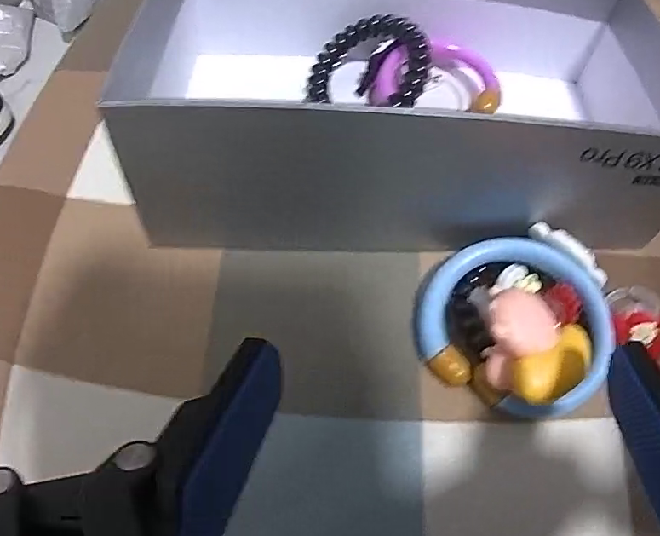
Q1. distance from camera to the spot at [406, 232]? Measure in metres.
A1. 0.160m

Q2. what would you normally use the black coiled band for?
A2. it looks like a spiral hair tie, which is normally used to hold hair back.

Q3. Order the open grey cardboard box at [416, 181] and the spot at [222, 285] by distance to the camera: which is closest?
A3. The open grey cardboard box at [416, 181]

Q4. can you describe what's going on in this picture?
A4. a gripper with dark blue pads is reaching over a checked cloth in browns, greys and white. on the cloth there's a light blue ring with a small pink and yellow figure and other bits in the middle of it. behind that is an open grey box with a black coiled band and a purple ring inside.

Q5. Camera-to-spot at [96, 66] range? Measure in metres.
A5. 0.203m

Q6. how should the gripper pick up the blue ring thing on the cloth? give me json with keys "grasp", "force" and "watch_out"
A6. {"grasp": "close the jaws on opposite sides of the blue ring", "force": "gentle", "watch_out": "the small figure and loose bits in the middle, and the red item just to its right"}

